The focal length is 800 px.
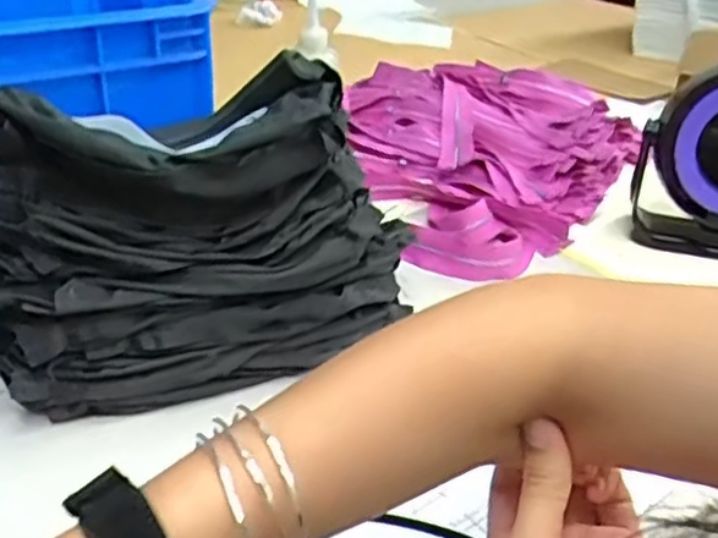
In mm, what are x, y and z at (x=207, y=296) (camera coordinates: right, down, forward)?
(-92, 17, 489)

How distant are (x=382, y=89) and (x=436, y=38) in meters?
0.663

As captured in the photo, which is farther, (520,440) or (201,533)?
(520,440)

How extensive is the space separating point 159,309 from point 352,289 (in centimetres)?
12.9

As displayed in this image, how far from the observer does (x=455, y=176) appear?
2.685 ft

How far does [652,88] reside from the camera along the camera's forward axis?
4.209 feet

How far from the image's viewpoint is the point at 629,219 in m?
0.796

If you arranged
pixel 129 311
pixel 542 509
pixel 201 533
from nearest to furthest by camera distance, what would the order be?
1. pixel 201 533
2. pixel 542 509
3. pixel 129 311

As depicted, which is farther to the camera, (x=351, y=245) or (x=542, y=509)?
(x=351, y=245)

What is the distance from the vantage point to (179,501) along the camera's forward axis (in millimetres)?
264

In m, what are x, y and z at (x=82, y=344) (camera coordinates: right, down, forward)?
(-0.162, 0.044, 0.475)

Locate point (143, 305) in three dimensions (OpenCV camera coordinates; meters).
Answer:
(-0.127, 0.021, 0.478)

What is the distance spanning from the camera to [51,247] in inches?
18.07

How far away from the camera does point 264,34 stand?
1.292 m

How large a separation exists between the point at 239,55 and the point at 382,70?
0.485 metres

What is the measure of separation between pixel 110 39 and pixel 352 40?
2.571 ft

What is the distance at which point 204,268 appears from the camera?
48.7 centimetres

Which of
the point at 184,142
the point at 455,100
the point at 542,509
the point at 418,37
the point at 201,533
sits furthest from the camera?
the point at 418,37

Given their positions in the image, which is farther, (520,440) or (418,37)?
(418,37)

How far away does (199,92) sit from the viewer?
60.9 centimetres

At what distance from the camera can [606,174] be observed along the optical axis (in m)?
0.843

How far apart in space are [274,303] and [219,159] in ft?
0.328

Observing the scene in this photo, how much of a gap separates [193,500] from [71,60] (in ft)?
1.231
